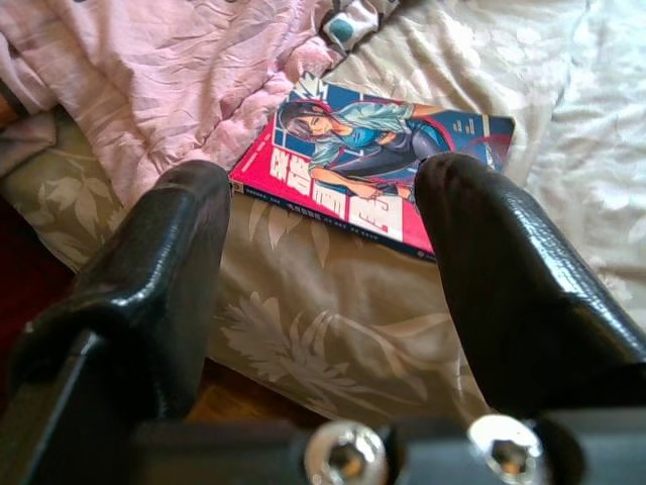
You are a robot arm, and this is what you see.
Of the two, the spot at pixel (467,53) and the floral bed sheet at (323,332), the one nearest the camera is the floral bed sheet at (323,332).
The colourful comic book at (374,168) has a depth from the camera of 34.7 cm.
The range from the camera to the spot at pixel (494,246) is 6.5 cm.
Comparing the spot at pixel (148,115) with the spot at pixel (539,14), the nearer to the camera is the spot at pixel (148,115).
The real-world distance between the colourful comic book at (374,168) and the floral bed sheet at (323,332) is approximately 14.5 cm.
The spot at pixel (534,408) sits 6.9 cm from the camera.
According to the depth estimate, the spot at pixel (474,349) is 7.6 cm from the camera.
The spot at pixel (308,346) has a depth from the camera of 33.2 cm.
